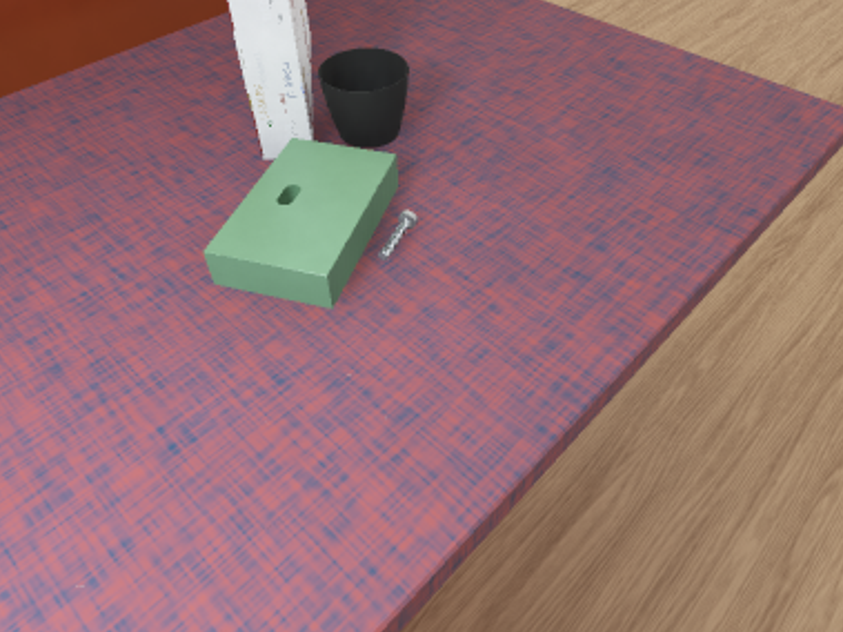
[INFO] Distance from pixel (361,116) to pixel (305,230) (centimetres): 14.8
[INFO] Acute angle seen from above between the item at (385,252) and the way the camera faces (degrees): 26
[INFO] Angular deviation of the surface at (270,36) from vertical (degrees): 0
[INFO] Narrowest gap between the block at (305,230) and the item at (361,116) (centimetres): 3.7
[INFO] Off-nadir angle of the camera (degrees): 42
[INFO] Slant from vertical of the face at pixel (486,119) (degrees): 90
